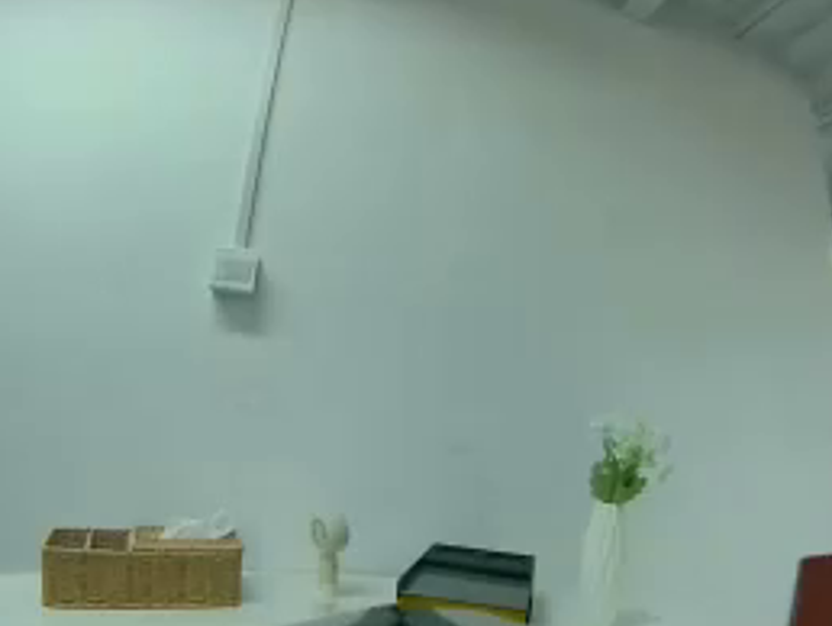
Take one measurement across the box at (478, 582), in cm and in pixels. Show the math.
Physical size ≈ 22.0 cm
Endpoints: (405, 573), (533, 590)
Apparent size = √((533 - 405)² + (590 - 573)²) = 129 px
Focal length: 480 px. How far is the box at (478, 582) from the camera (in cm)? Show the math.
Distance = focal length · physical size / apparent size = 480 · 22.0 / 129 = 81.9 cm
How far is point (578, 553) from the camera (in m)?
1.062
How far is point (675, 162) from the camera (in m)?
1.279
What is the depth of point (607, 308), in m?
1.158
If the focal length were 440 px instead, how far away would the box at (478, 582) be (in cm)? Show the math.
Distance = focal length · physical size / apparent size = 440 · 22.0 / 129 = 75.0 cm
